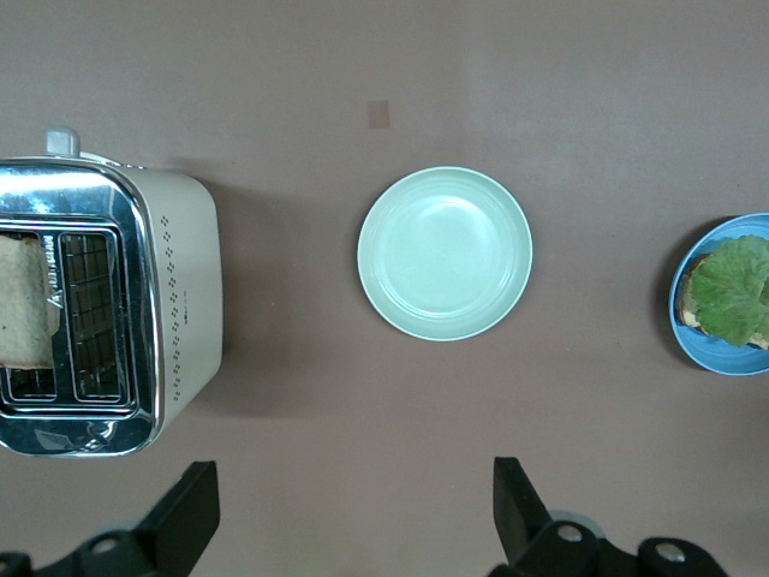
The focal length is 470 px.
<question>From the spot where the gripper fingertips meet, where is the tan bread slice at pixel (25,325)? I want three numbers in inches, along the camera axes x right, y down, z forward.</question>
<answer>[-10.9, -1.5, 8.0]</answer>
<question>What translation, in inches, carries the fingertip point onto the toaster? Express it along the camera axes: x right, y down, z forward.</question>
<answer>[-8.1, -3.5, 7.8]</answer>
